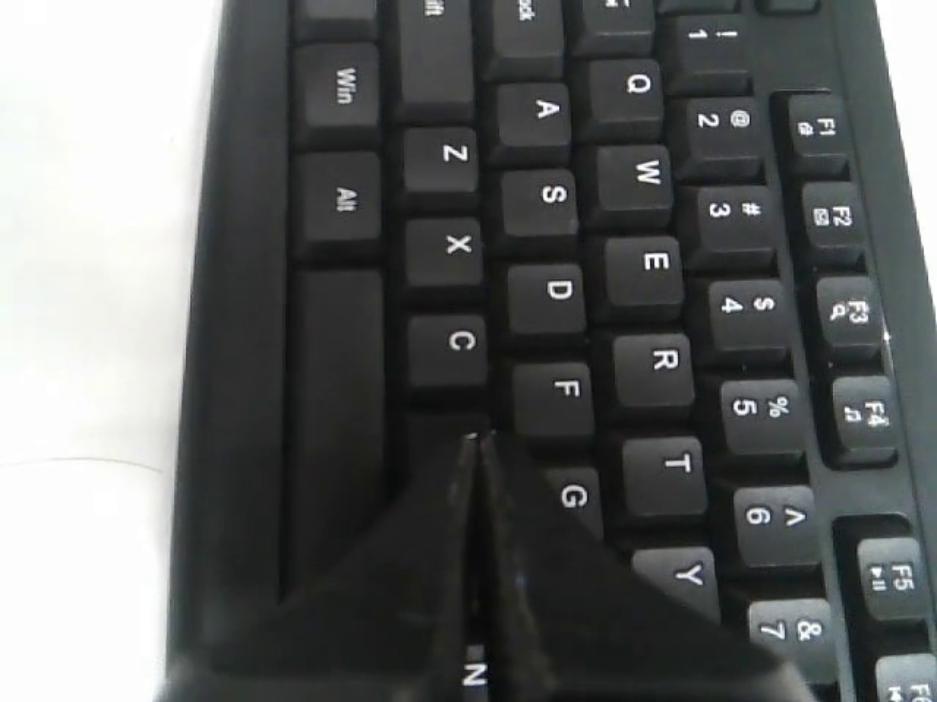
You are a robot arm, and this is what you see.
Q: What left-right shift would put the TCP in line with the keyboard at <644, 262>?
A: Right 1.3 in
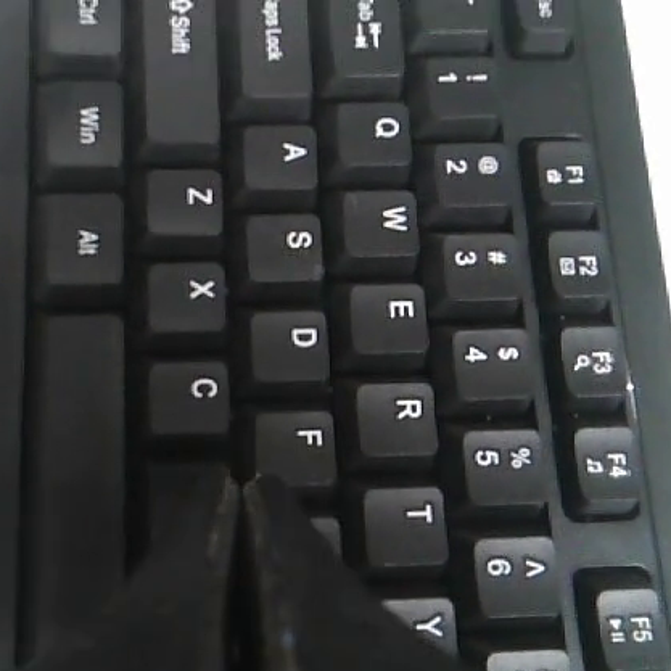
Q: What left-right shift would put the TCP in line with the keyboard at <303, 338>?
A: Right 0.5 in
